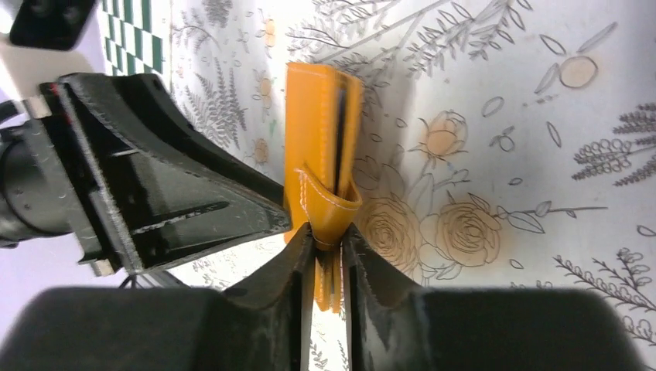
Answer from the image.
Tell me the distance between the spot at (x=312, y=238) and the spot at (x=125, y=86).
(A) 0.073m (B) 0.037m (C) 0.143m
C
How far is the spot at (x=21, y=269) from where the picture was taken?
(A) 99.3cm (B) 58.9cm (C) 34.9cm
B
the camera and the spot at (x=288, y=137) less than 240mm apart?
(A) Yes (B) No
A
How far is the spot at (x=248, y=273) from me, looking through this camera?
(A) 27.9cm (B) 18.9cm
A
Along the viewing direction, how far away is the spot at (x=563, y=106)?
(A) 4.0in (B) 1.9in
A
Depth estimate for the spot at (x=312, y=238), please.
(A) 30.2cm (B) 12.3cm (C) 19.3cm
B
